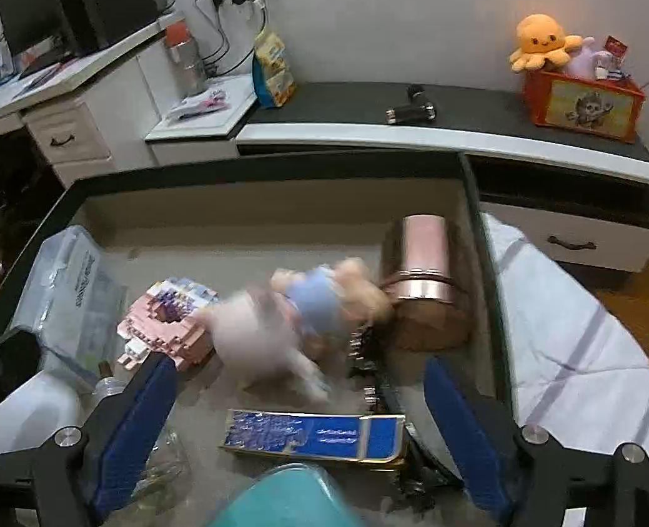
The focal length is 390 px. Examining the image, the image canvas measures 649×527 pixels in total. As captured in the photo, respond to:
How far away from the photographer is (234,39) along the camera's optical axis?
1093mm

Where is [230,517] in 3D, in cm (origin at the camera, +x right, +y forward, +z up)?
(-3.1, 11.0, -8.9)

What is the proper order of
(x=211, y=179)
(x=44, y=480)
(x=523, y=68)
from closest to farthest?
(x=44, y=480) < (x=211, y=179) < (x=523, y=68)

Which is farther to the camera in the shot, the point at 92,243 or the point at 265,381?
the point at 92,243

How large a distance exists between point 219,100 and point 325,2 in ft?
1.442

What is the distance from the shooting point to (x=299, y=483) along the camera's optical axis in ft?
0.387

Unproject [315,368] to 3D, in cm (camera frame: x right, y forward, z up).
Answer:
(-0.4, 17.1, -4.8)

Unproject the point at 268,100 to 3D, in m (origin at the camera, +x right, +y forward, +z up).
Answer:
(-0.160, 1.053, 0.478)

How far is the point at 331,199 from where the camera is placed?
0.238m

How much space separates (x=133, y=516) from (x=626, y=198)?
1144 mm

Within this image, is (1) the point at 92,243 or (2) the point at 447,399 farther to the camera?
(1) the point at 92,243

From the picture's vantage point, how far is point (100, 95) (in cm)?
83.0

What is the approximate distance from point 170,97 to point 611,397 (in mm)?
1301

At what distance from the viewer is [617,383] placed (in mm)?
154

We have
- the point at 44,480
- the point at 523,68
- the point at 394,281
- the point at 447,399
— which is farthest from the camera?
the point at 523,68

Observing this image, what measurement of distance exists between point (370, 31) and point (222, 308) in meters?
1.105

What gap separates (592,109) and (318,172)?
3.142ft

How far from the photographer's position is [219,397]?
183mm

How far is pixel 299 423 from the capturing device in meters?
0.146

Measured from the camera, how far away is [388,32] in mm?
984

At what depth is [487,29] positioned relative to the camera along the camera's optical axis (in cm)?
88.6

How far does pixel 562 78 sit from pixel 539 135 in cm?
16.6
